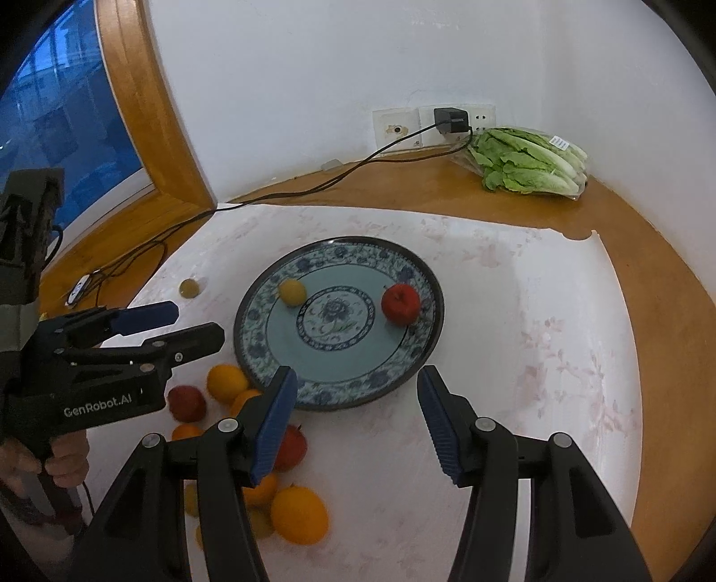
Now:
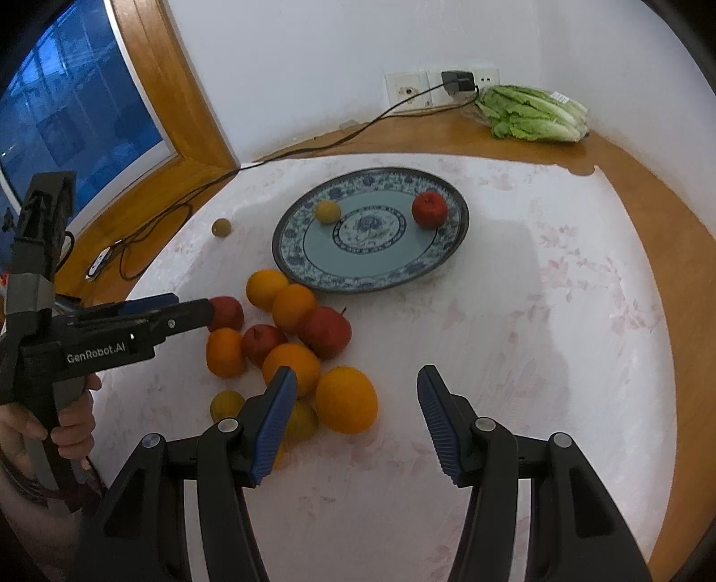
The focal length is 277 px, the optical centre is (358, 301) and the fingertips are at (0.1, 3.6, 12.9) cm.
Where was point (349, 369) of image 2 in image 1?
[303, 488]
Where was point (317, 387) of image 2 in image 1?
[273, 499]
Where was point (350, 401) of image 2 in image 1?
[304, 514]
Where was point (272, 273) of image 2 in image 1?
[231, 370]
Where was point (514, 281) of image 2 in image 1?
[486, 392]
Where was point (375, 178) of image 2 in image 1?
[348, 249]
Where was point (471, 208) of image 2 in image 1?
[448, 297]
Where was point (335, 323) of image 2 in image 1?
[292, 436]
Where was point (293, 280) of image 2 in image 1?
[251, 383]
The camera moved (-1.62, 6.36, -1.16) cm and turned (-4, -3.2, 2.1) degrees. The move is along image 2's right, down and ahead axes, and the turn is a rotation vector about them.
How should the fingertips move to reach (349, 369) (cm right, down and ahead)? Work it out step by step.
Same point in image 1: (303, 488)
Lens distortion: too large to triangulate
Depth: about 14.8 cm
Right of the camera = (x - centre x) * depth / focal length = (349 - 358) * 14.8 / 277 = -0.5 cm
Down from the camera = (y - centre y) * depth / focal length = (369 - 301) * 14.8 / 277 = 3.6 cm
Offset = (right, down, depth) - fingertips = (-0.5, 3.6, 14.8) - (0.1, 3.6, 12.9) = (-0.6, 0.0, 1.9) cm
Would closing now pinch that exact spot? no
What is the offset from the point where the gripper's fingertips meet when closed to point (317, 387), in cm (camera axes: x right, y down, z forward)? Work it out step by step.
Same point in image 1: (273, 499)
Lens distortion: too large to triangulate
Depth: about 14.3 cm
Right of the camera: about -2.2 cm
Down from the camera: about 4.6 cm
Offset = (right, down, depth) - fingertips = (-2.2, 4.6, 14.3) - (0.1, 3.6, 12.9) = (-2.3, 1.0, 1.4) cm
Would closing now pinch that exact spot? maybe
